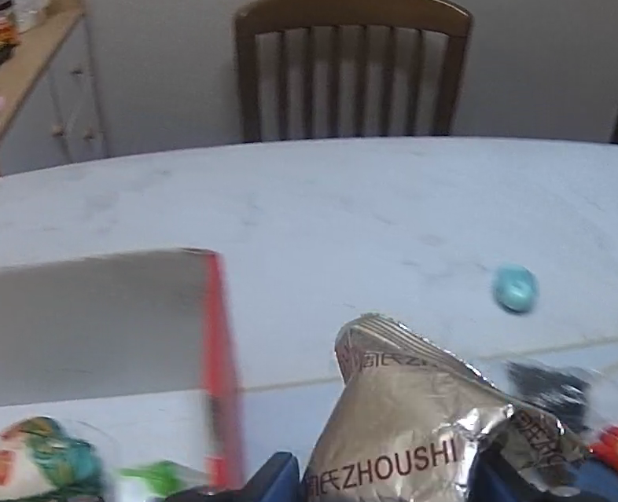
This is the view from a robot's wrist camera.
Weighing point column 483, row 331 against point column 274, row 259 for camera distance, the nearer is point column 483, row 331.
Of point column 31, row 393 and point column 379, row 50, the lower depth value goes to point column 31, row 393.
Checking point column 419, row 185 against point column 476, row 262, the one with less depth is point column 476, row 262.
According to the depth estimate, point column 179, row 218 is 19.9 inches from the camera.
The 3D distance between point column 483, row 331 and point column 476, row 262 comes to 3.0 inches.
